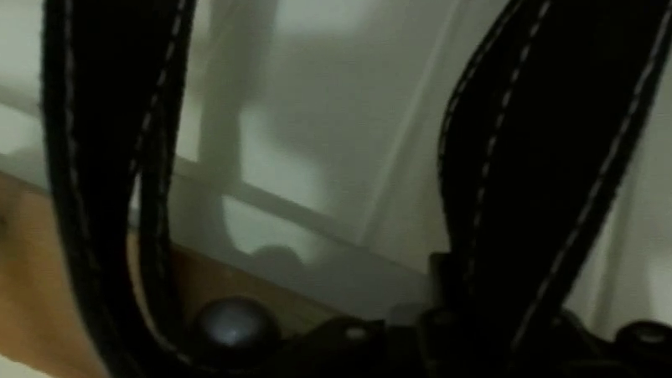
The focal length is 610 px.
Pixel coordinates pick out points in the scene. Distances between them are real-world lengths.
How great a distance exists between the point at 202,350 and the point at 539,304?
0.073m

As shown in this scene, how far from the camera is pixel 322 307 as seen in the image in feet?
0.518

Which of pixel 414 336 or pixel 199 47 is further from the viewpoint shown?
pixel 199 47

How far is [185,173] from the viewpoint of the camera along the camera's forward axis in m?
0.214

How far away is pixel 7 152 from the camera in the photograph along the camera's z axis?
0.192 meters

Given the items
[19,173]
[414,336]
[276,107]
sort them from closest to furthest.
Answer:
[414,336], [19,173], [276,107]

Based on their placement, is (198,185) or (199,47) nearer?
(198,185)

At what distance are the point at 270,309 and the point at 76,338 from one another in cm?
5.0

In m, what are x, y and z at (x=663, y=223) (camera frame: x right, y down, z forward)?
(0.123, 0.013, 0.229)

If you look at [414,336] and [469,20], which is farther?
[469,20]

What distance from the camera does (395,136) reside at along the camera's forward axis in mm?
229

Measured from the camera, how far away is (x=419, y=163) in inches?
8.86

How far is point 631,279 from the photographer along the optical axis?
21.7 centimetres

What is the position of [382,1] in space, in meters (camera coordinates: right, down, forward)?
(0.019, -0.077, 0.259)

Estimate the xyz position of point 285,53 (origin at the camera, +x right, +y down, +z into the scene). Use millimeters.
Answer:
(-19, -52, 241)

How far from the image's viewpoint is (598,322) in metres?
0.209

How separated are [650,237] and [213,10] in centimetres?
18.7

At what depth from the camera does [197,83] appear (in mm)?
231

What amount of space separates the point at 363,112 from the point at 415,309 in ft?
0.297

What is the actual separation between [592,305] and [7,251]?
18.4 cm

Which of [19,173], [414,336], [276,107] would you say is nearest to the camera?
[414,336]

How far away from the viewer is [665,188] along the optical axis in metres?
0.236
